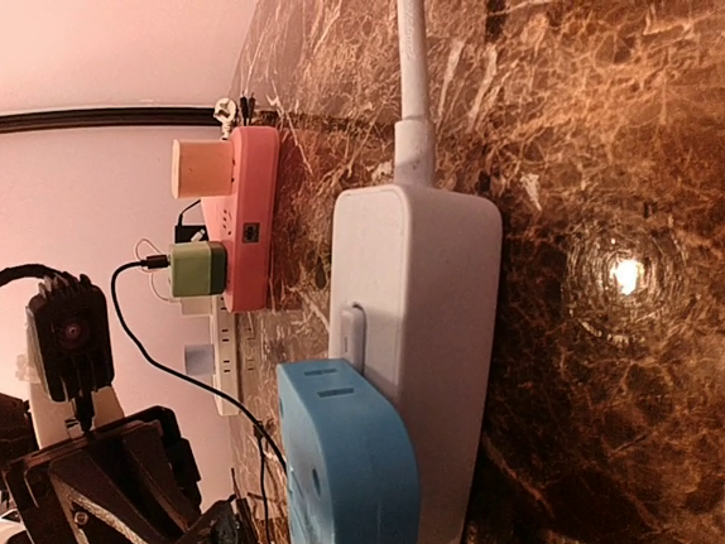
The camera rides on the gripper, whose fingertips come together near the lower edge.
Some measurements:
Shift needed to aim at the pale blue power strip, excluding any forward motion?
0.0cm left; 3.1cm up
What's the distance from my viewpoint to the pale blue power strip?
6.6cm
